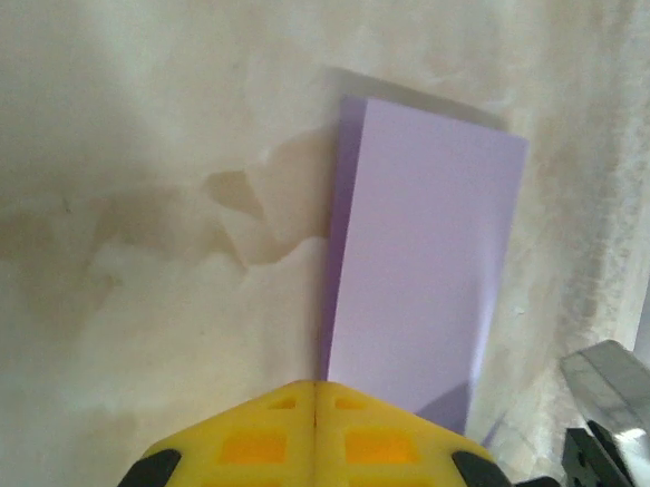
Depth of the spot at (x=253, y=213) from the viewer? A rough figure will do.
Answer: 3 in
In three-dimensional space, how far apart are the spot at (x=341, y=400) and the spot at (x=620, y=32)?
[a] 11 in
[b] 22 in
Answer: a
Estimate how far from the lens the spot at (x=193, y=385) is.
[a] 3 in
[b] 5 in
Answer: a
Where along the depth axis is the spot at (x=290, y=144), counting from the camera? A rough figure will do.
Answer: 4 in
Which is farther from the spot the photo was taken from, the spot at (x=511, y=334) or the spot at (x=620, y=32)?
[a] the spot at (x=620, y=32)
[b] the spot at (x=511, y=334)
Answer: a
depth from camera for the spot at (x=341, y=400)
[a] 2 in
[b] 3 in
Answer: b
